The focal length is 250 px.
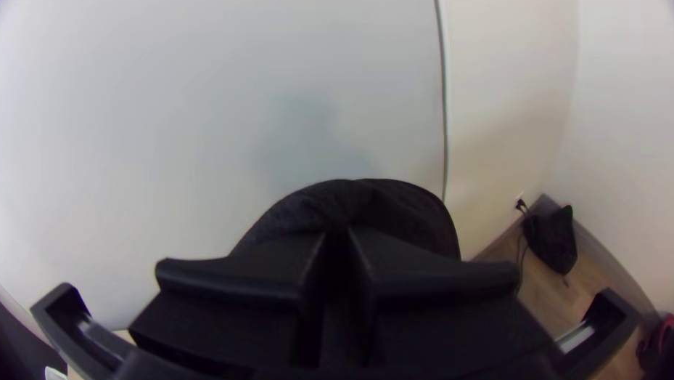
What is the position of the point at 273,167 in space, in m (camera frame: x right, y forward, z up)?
(-0.101, 0.383, 0.034)

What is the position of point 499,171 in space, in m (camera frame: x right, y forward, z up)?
(0.526, 0.683, 0.045)

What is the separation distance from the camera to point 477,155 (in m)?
0.579

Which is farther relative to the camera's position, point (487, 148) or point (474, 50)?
point (487, 148)

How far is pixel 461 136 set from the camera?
511mm

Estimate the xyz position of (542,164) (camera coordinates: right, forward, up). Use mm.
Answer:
(960, 869, 86)

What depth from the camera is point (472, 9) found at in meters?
0.327

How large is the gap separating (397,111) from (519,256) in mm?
1315

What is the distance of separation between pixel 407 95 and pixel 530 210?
1.315 metres

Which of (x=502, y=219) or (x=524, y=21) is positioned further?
(x=502, y=219)

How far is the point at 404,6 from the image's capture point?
29.7 cm

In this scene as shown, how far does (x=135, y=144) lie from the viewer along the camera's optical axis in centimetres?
27.0

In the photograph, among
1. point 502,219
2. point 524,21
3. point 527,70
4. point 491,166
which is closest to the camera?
point 524,21

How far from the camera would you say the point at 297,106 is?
0.340 m

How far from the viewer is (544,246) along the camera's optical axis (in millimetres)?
1045

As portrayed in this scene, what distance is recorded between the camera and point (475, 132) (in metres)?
0.523

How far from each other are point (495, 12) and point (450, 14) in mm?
150

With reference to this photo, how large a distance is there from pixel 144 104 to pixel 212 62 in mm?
113

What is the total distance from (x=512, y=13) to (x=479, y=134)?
32.4 cm

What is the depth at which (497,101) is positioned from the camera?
0.497 meters

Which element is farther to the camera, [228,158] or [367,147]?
[367,147]

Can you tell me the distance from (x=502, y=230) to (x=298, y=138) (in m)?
1.149

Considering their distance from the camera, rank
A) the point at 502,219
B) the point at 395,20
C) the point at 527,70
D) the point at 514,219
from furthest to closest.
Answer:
1. the point at 514,219
2. the point at 502,219
3. the point at 527,70
4. the point at 395,20
